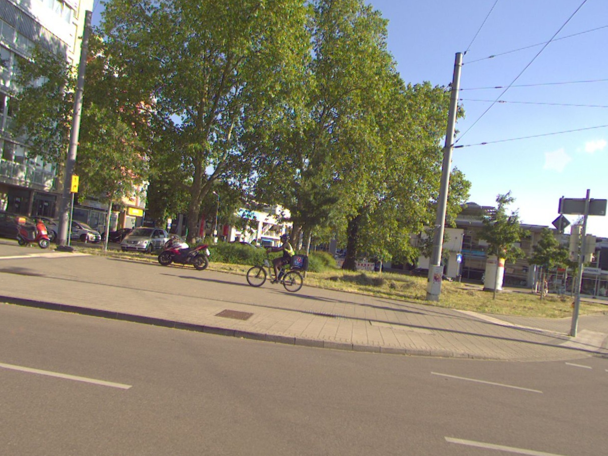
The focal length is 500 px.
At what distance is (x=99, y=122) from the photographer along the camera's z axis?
81.5 ft

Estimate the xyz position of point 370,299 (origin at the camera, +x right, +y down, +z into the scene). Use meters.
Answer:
(2.38, 2.47, 17.84)

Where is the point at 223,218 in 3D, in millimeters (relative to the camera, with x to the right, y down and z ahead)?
(-12840, -1466, 78732)

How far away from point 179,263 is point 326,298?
651cm

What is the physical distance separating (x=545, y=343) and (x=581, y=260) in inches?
154

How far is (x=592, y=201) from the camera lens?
15827mm

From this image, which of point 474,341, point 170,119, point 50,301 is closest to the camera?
point 50,301

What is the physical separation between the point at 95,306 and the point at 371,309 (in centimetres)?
857

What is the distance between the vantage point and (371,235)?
4399cm

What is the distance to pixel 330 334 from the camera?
363 inches

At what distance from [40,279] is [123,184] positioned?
10.4 m

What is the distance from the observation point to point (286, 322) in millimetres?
9981

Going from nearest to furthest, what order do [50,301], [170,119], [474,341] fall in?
[50,301] → [474,341] → [170,119]

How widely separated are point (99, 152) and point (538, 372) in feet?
65.4

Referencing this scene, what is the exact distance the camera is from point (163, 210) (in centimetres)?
6592

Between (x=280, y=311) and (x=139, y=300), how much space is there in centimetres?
336

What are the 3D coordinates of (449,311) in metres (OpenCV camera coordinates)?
(5.11, 2.84, 17.42)

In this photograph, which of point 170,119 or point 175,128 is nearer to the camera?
point 175,128

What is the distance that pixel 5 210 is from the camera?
34.4 m

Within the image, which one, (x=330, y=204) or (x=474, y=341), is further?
(x=330, y=204)

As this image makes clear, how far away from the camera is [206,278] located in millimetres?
17150

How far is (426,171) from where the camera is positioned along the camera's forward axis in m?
37.9

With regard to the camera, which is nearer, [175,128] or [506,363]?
[506,363]
